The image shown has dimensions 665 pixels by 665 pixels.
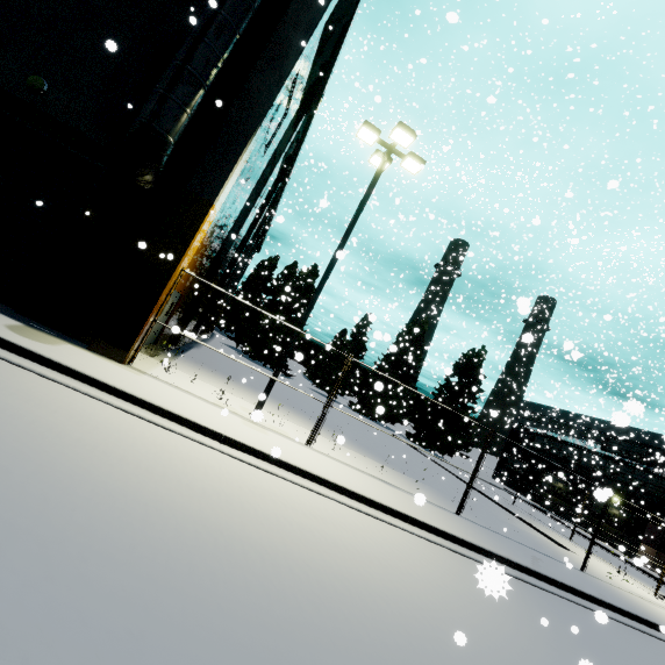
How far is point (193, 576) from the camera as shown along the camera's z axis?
3808 mm

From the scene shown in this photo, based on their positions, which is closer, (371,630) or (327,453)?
(371,630)

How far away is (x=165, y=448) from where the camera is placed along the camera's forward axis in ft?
21.5

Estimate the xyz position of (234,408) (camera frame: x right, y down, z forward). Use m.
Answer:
(-2.99, 2.29, 11.26)

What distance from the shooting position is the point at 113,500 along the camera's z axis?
14.1 ft

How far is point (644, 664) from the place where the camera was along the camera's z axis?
8319 millimetres

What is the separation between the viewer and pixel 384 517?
883 centimetres

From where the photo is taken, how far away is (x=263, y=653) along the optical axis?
10.9 ft

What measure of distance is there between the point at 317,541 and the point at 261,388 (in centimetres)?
1510

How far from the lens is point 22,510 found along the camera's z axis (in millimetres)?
3463

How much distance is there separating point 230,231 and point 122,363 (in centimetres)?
1201

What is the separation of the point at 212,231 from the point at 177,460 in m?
11.0

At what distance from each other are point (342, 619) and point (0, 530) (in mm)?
3561

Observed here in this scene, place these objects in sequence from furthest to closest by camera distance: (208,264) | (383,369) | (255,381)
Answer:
(383,369) > (255,381) > (208,264)

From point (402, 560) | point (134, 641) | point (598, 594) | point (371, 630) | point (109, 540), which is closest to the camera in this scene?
point (134, 641)

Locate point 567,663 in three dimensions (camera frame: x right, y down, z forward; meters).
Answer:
(3.82, 5.37, 6.39)

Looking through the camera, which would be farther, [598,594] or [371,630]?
[598,594]

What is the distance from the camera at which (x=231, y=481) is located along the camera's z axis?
21.6 feet

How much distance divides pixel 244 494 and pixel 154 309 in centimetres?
582

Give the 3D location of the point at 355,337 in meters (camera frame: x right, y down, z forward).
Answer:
(2.67, 0.57, 45.16)

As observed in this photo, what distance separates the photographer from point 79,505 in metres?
3.95

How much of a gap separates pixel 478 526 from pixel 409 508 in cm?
398
